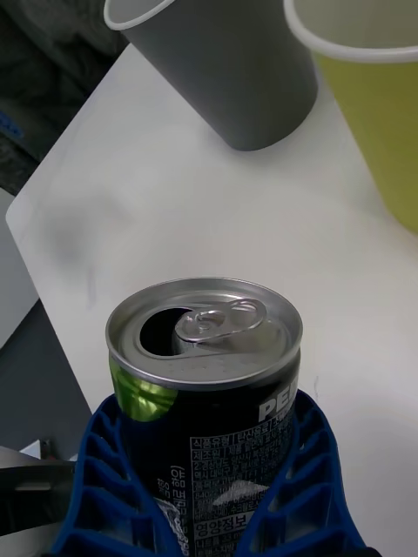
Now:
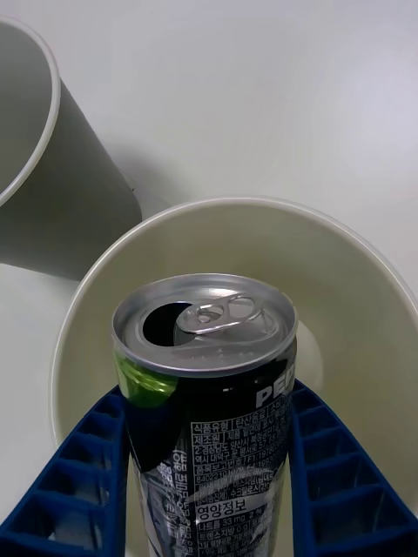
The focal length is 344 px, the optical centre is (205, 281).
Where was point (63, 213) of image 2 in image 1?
[263, 8]
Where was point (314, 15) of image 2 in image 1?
out of view
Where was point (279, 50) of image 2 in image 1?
out of view
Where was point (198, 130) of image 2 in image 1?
out of view
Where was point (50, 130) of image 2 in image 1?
out of view
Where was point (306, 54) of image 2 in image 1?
out of view
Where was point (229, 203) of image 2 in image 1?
out of view
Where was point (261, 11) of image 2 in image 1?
out of view
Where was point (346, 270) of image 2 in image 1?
out of view
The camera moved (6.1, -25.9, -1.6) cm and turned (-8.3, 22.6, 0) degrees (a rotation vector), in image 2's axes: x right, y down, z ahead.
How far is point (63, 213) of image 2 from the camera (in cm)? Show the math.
Same point in image 1: (263, 8)
Lens distortion: too large to triangulate
Estimated depth ≈ 31.0 cm
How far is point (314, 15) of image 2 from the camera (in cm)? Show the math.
Same point in image 1: out of view, so can't triangulate
Estimated depth ≈ 48.7 cm
